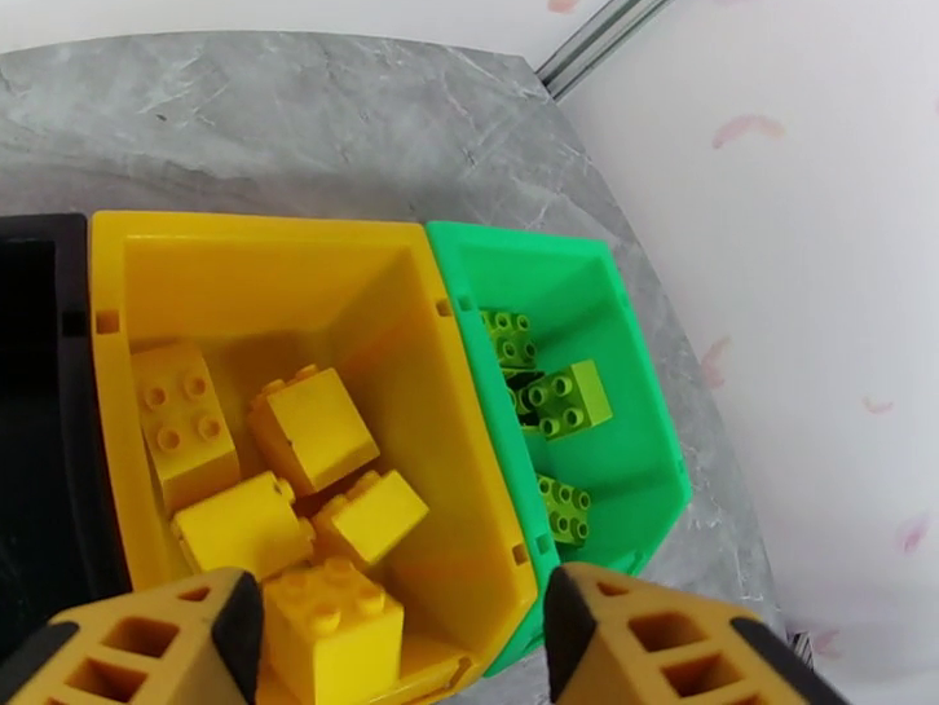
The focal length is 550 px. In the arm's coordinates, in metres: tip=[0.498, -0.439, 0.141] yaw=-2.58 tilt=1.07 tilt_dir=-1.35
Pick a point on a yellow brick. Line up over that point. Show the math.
Yellow brick: pixel (331, 626)
Going straight down, the gripper lands at: (292, 587)
Error right in the image ≈ 0.007 m
Error up in the image ≈ -0.011 m
Image right, in the arm's axes = (cos(yaw), sin(yaw)) = (cos(-2.58), sin(-2.58)) = (-0.846, -0.533)
Image up, in the arm's axes = (-sin(yaw), cos(yaw)) = (0.533, -0.846)
Move = error right × image right + error up × image up = 0.007 × (-0.846, -0.533) + (-0.011) × (0.533, -0.846) = (-0.012, 0.006) m
Target = tip + move = (0.498, -0.439) + (-0.012, 0.006) = (0.486, -0.433) m
Distance to move = √((-0.012)² + 0.006²) = 0.013 m
Already lined up (within 0.02 m)? 0.013 < 0.02, so yes
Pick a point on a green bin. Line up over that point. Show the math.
Green bin: pixel (525, 249)
Going straight down, the gripper lands at: (292, 587)
Error right in the image ≈ 0.088 m
Error up in the image ≈ 0.137 m
Image right, in the arm's axes = (cos(yaw), sin(yaw)) = (cos(-2.58), sin(-2.58)) = (-0.846, -0.533)
Image up, in the arm's axes = (-sin(yaw), cos(yaw)) = (0.533, -0.846)
Move = error right × image right + error up × image up = 0.088 × (-0.846, -0.533) + 0.137 × (0.533, -0.846) = (-0.001, -0.163) m
Target = tip + move = (0.498, -0.439) + (-0.001, -0.163) = (0.497, -0.602) m
Distance to move = √((-0.001)² + (-0.163)²) = 0.163 m
Already lined up (within 0.02 m)? 0.163 ≥ 0.02, so no
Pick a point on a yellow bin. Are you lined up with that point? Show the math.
Yellow bin: pixel (254, 234)
Going straight down, the gripper lands at: (292, 587)
Error right in the image ≈ -0.027 m
Error up in the image ≈ 0.101 m
Image right, in the arm's axes = (cos(yaw), sin(yaw)) = (cos(-2.58), sin(-2.58)) = (-0.846, -0.533)
Image up, in the arm's axes = (-sin(yaw), cos(yaw)) = (0.533, -0.846)
Move = error right × image right + error up × image up = -0.027 × (-0.846, -0.533) + 0.101 × (0.533, -0.846) = (0.077, -0.071) m
Target = tip + move = (0.498, -0.439) + (0.077, -0.071) = (0.575, -0.510) m
Distance to move = √(0.077² + (-0.071)²) = 0.105 m
Lined up (within 0.02 m)? 0.105 ≥ 0.02, so no
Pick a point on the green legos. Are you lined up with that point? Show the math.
Green legos: pixel (563, 399)
Going straight down, the gripper lands at: (292, 587)
Error right in the image ≈ 0.134 m
Error up in the image ≈ 0.088 m
Image right, in the arm's axes = (cos(yaw), sin(yaw)) = (cos(-2.58), sin(-2.58)) = (-0.846, -0.533)
Image up, in the arm's axes = (-sin(yaw), cos(yaw)) = (0.533, -0.846)
Move = error right × image right + error up × image up = 0.134 × (-0.846, -0.533) + 0.088 × (0.533, -0.846) = (-0.066, -0.146) m
Target = tip + move = (0.498, -0.439) + (-0.066, -0.146) = (0.432, -0.585) m
Distance to move = √((-0.066)² + (-0.146)²) = 0.160 m
Lined up (within 0.02 m)? 0.160 ≥ 0.02, so no
